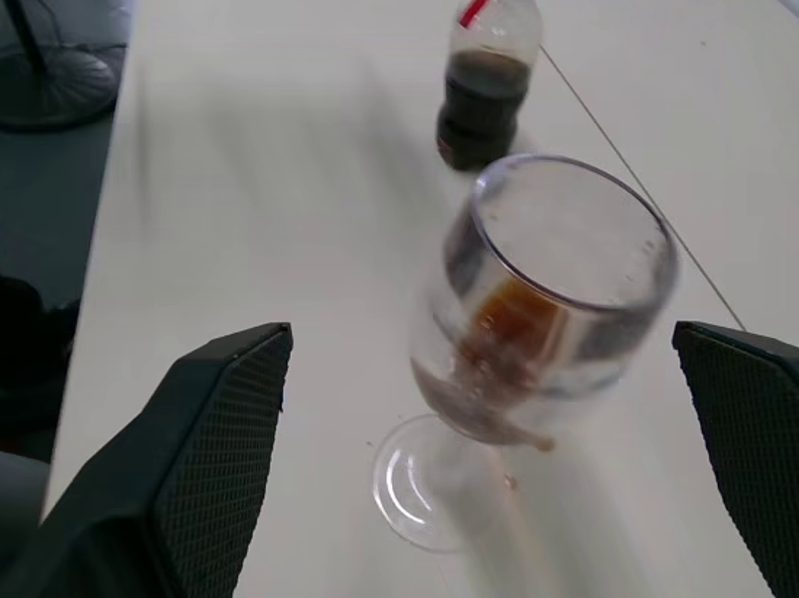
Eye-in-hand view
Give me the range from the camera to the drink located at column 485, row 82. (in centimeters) Seen from the camera, the drink located at column 485, row 82 lies at a depth of 38.1 cm.
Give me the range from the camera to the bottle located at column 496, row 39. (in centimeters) Seen from the camera, the bottle located at column 496, row 39 lies at a depth of 36.6 cm.
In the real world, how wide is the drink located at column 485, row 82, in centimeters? The physical width of the drink located at column 485, row 82 comes out to 5.1 cm.
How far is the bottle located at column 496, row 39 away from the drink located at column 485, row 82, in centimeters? The real-world distance between the bottle located at column 496, row 39 and the drink located at column 485, row 82 is approximately 2.7 cm.
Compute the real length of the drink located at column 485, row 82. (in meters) The physical length of the drink located at column 485, row 82 comes to roughly 0.085 m.
